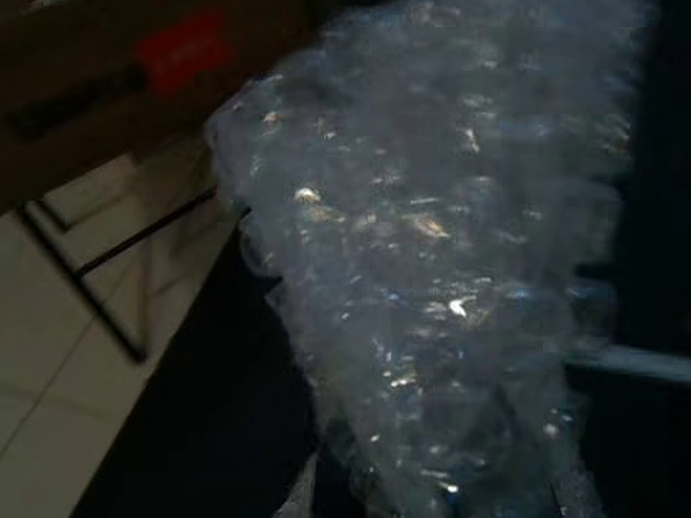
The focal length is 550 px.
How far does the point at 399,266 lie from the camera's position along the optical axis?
0.257 ft

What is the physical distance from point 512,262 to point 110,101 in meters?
0.594

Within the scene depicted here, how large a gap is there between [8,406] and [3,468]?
103mm

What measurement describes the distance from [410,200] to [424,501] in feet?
0.136

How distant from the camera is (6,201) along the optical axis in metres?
0.585

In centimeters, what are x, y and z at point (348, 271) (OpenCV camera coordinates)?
(0.0, 0.2, 8.0)

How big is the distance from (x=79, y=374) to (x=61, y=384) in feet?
0.100

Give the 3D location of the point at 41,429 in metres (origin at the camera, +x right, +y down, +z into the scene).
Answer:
(-0.477, 0.267, 0.885)

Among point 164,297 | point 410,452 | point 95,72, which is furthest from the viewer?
point 164,297

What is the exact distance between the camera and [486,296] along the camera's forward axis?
75 mm

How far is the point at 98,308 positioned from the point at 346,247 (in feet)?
2.881

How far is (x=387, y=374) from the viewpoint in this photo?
0.236ft

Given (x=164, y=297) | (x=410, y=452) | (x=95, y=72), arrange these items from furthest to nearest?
(x=164, y=297) → (x=95, y=72) → (x=410, y=452)

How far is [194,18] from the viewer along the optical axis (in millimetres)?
581

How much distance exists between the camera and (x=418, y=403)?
0.070m

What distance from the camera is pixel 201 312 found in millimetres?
954

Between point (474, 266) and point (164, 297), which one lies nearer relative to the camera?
point (474, 266)

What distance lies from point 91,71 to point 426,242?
1.872 ft

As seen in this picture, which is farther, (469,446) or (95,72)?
(95,72)

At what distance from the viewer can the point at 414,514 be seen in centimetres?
6.6

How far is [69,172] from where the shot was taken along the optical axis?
23.87 inches

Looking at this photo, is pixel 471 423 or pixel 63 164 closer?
pixel 471 423

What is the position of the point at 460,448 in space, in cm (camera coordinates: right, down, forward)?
(1.4, 2.4, 6.8)
